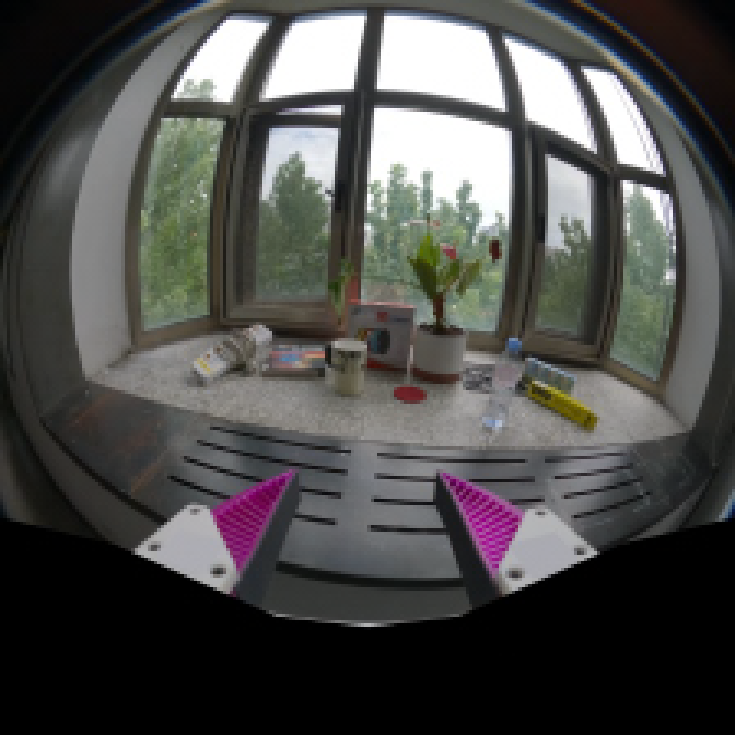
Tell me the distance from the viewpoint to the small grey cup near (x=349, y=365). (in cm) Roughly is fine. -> 72cm
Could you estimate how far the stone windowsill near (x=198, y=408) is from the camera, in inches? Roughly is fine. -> 25in
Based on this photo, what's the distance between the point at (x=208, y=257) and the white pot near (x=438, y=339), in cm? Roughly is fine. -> 108cm
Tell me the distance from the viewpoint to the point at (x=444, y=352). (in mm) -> 829mm
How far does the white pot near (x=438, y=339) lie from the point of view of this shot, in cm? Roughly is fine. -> 82cm
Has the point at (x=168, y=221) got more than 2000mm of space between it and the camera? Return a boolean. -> False
